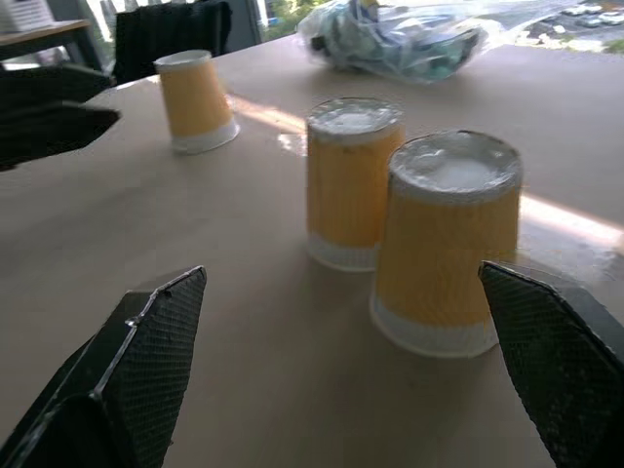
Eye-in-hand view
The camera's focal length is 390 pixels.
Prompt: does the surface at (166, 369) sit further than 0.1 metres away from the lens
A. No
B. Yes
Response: A

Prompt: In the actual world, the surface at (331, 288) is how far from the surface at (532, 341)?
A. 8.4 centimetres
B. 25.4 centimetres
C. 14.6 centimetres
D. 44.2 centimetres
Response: C

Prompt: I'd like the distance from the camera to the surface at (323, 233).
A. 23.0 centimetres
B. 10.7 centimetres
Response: A

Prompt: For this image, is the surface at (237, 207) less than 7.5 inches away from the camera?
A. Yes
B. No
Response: B

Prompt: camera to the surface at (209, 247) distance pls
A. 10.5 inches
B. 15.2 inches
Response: A

